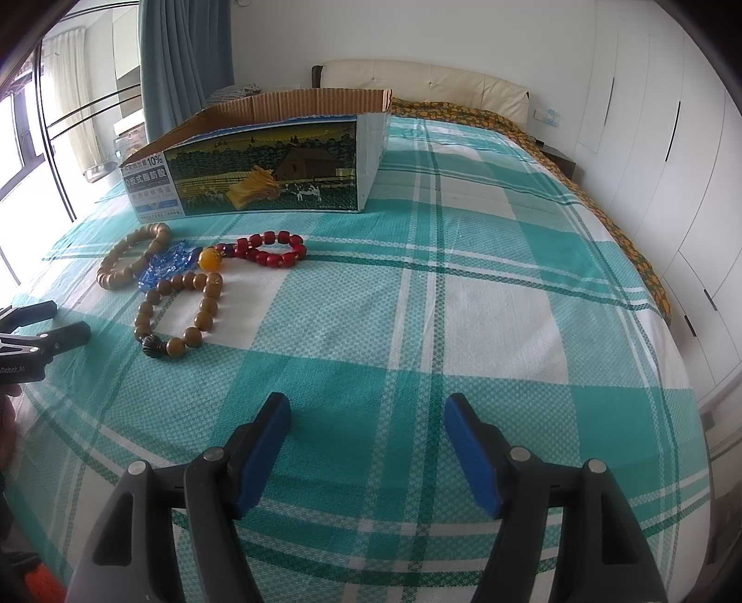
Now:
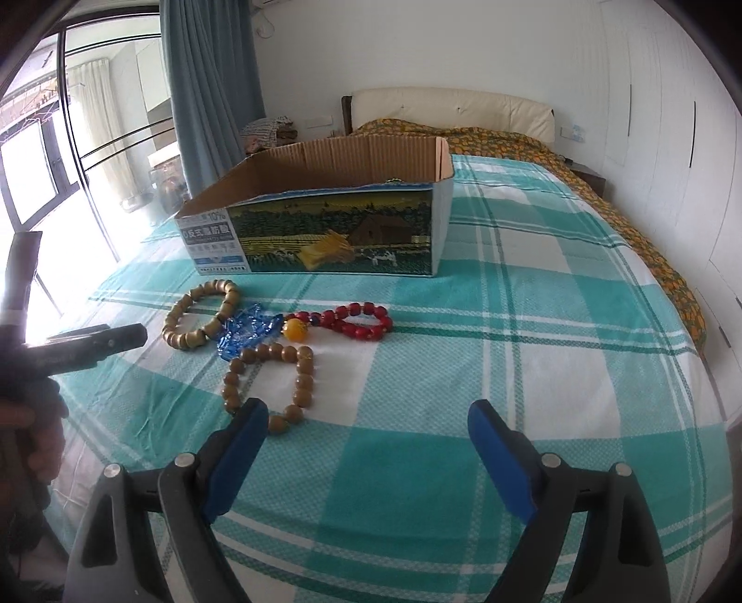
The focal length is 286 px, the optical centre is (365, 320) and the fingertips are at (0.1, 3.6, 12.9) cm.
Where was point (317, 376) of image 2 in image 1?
[222, 301]
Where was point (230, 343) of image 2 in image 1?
[150, 276]
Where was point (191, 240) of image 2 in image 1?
[133, 188]
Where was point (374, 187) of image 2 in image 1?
[298, 120]
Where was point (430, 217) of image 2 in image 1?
[354, 149]
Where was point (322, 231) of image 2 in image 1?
[249, 168]
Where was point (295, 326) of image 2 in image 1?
[209, 255]
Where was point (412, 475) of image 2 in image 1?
[304, 403]
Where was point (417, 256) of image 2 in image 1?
[342, 191]
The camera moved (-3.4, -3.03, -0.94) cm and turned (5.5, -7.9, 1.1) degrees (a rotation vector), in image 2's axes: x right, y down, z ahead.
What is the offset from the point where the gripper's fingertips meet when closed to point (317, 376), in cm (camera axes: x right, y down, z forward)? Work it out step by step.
Same point in image 1: (222, 301)
Lens distortion: too large to triangulate
Estimated depth ~ 18.3 cm
Right of the camera = (x - centre x) * depth / focal length = (317 - 365) * 18.3 / 286 = -3.1 cm
Down from the camera = (y - centre y) * depth / focal length = (376 - 320) * 18.3 / 286 = 3.6 cm
Offset = (right, down, depth) - fingertips = (-3.1, 3.6, 18.3) - (0.1, 3.6, 12.9) = (-3.2, 0.0, 5.4) cm
If I closed now, would that point be between the fingertips? no
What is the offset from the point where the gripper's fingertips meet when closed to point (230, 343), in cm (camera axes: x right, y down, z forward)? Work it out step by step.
Same point in image 1: (150, 276)
Lens distortion: too large to triangulate
Estimated depth ~ 20.0 cm
Right of the camera ~ -10.3 cm
Down from the camera ~ 1.7 cm
Offset = (right, down, depth) - fingertips = (-10.3, 1.7, 20.0) - (0.1, 3.6, 12.9) = (-10.4, -1.9, 7.1) cm
If I closed now, would that point be between the fingertips? no
